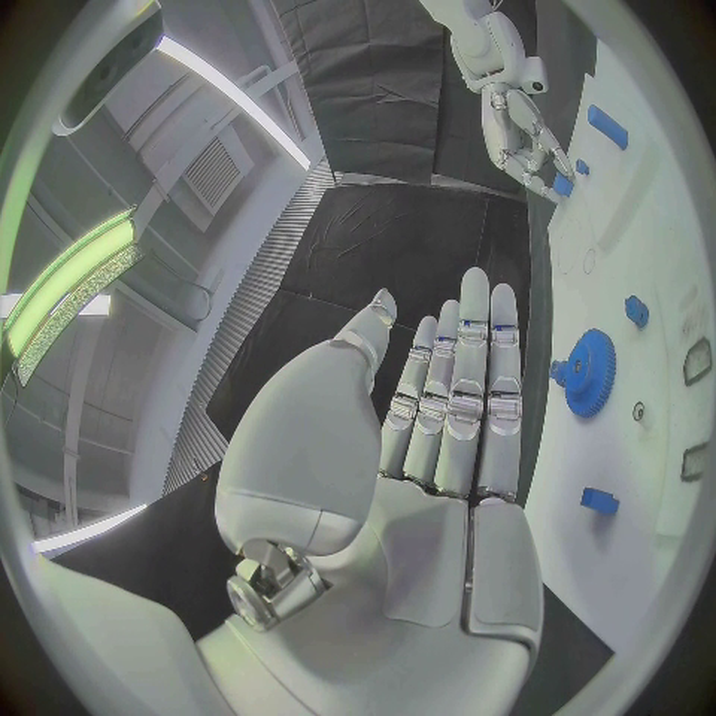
Question: whats closer to the camera pixel [270, 369] or pixel [184, 402]
Answer: Pixel [270, 369].

Question: whats closer to the camera pixel [230, 275] or pixel [382, 270]
Answer: Pixel [382, 270].

Question: whats closer to the camera pixel [404, 242] or pixel [223, 166]
Answer: Pixel [404, 242].

Question: Give the depth of pixel [467, 187] relative to the camera.
Answer: 864 mm.

Question: I want to know how far pixel [382, 270] is from pixel [184, 402].
Answer: 1679 mm.

